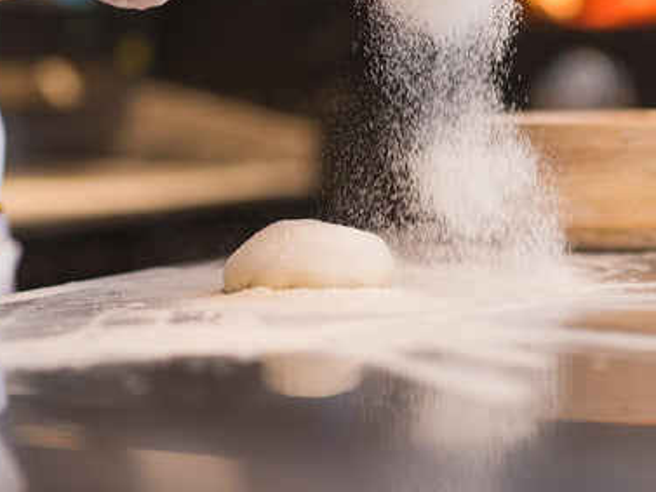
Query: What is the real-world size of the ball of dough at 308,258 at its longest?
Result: 0.11 m.
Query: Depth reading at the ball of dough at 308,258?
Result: 1.28 m.
